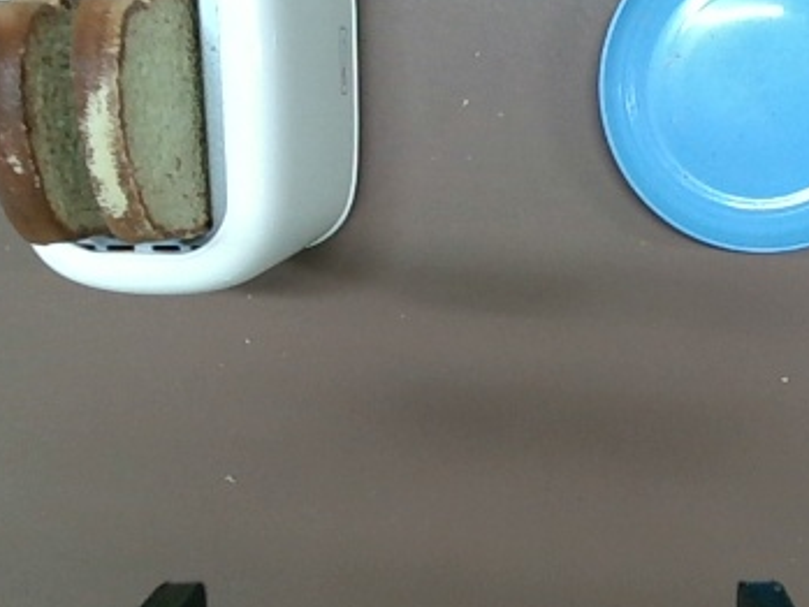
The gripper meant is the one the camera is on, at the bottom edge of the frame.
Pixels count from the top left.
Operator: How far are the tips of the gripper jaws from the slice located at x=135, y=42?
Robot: Estimated at 10.9 in.
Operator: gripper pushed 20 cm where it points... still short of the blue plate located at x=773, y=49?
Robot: yes
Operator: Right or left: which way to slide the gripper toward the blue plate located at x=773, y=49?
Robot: Right, that's it.
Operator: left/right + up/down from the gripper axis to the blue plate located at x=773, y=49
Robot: The gripper should go 6.0 in right and 6.1 in up.
